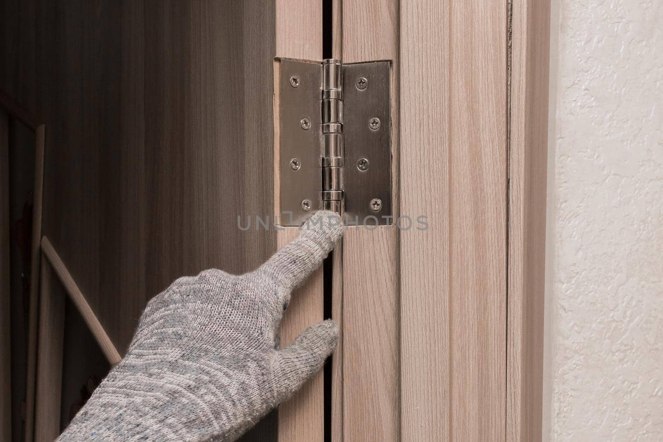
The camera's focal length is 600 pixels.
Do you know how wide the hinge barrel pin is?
1.2 centimeters

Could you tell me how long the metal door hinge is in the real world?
10.1 centimeters

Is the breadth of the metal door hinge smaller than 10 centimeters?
yes

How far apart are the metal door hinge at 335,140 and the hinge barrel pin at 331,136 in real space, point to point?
0.4 centimeters

